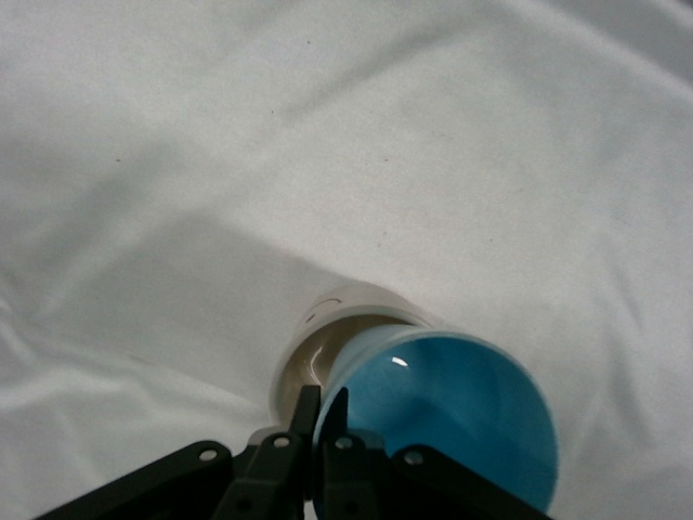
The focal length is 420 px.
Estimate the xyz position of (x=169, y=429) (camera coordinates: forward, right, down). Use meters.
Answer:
(0.286, -0.124, 0.113)

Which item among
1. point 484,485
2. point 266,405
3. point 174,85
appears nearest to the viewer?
point 484,485

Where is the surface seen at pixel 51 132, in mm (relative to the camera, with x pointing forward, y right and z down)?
(261, -187, -83)

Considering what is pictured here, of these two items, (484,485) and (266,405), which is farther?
(266,405)

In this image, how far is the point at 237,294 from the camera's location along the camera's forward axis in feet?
0.902

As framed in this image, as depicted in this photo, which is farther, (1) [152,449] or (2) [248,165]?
(1) [152,449]

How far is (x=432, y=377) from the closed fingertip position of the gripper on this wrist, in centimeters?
6.7

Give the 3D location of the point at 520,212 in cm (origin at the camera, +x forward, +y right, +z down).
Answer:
(27.1, 11.0, -3.4)

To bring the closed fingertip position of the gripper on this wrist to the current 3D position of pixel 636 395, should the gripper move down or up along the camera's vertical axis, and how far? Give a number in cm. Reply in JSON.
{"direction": "down", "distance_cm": 2.8}

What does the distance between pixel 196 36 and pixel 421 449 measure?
26.2cm

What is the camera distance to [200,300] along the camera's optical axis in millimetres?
275

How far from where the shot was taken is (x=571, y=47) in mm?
258

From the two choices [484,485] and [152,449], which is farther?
[152,449]

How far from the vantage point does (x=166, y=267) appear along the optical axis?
0.272 meters

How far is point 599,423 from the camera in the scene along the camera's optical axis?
11.38 inches

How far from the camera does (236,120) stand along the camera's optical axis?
261 millimetres

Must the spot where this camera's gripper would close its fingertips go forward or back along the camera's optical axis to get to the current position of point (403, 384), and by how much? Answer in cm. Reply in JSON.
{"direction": "forward", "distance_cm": 4.6}

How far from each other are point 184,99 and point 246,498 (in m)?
0.243

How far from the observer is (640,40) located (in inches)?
10.16

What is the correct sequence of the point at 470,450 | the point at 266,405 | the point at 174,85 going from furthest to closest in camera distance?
1. the point at 266,405
2. the point at 174,85
3. the point at 470,450

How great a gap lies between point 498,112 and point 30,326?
335mm

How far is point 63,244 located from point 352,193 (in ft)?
0.623

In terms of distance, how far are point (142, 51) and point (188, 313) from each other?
0.544 feet

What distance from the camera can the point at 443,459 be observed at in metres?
0.110

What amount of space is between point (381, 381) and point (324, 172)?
0.133 meters

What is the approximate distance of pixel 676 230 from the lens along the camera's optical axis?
27.3cm

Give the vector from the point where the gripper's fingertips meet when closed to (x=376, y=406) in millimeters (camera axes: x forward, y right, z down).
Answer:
(43, 23, 8)
